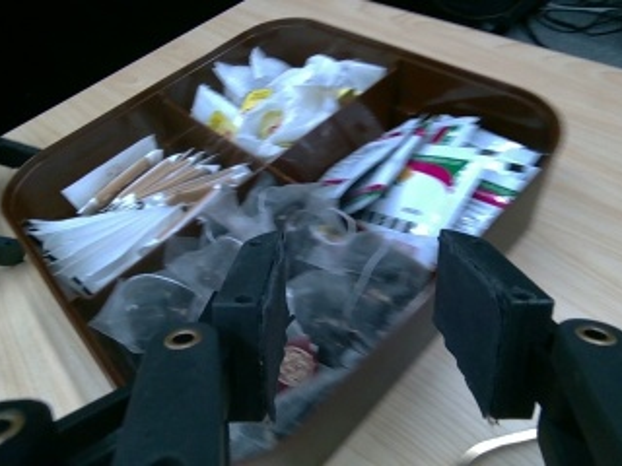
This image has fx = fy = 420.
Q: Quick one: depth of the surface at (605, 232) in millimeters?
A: 242
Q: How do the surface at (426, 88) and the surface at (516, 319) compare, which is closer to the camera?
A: surface at (516, 319)
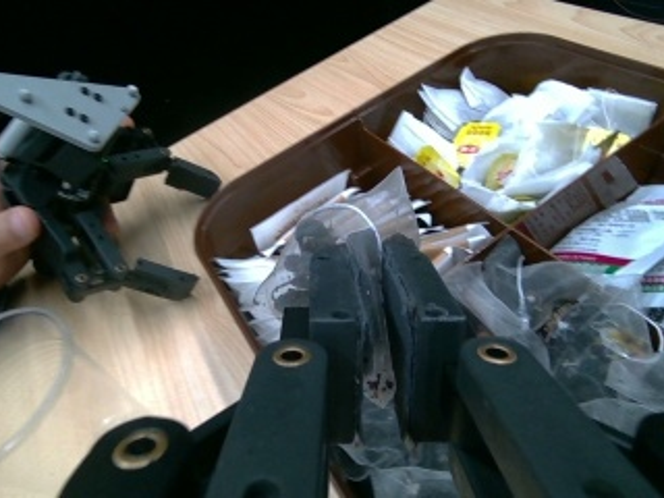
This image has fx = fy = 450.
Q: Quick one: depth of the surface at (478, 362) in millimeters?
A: 67
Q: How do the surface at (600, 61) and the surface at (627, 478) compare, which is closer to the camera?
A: surface at (627, 478)
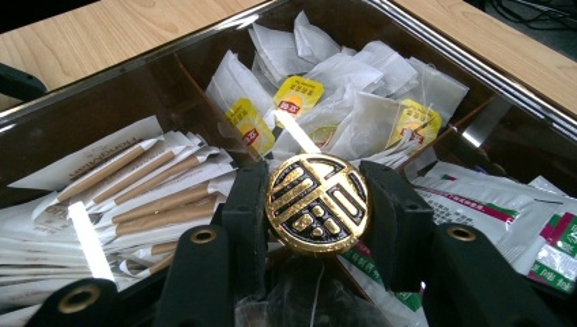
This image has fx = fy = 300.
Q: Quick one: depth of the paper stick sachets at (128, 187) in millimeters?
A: 145
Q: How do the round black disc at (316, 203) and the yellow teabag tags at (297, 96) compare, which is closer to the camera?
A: round black disc
